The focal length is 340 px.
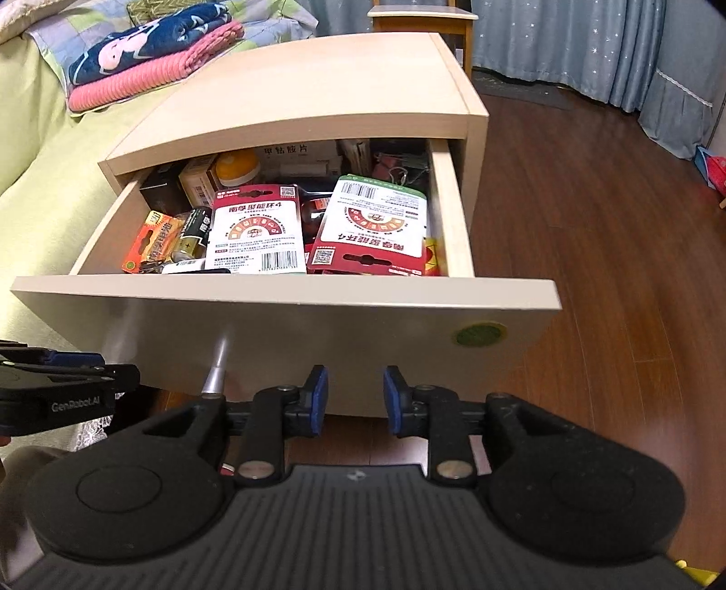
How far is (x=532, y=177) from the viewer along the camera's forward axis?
3.173 ft

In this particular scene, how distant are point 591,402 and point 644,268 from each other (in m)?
0.49

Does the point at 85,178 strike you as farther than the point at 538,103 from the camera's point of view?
No

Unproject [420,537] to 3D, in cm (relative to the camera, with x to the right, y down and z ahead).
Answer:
(0.9, 3.5, 3.9)

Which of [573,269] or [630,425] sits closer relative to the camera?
[630,425]

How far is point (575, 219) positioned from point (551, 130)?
594mm

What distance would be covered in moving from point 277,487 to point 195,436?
25 millimetres

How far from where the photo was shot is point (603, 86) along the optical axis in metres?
1.15

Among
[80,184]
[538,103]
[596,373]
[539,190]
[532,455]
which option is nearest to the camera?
[532,455]

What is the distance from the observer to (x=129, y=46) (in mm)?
536

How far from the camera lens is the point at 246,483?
52 mm

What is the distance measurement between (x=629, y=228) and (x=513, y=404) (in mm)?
1126

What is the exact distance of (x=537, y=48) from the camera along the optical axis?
1165mm

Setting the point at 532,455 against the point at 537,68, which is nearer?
the point at 532,455

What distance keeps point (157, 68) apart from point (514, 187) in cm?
105.8

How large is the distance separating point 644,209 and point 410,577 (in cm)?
135.6

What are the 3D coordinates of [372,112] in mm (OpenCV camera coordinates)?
(10, -148, 249)

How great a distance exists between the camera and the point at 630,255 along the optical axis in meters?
0.76

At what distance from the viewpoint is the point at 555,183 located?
94.9cm

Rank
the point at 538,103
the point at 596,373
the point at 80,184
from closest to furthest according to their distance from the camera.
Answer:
the point at 80,184 < the point at 596,373 < the point at 538,103

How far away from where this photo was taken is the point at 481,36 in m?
1.23

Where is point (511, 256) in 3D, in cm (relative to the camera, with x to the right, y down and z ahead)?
(37.6, -9.7, 78.8)

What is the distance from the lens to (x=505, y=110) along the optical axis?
125.6 centimetres
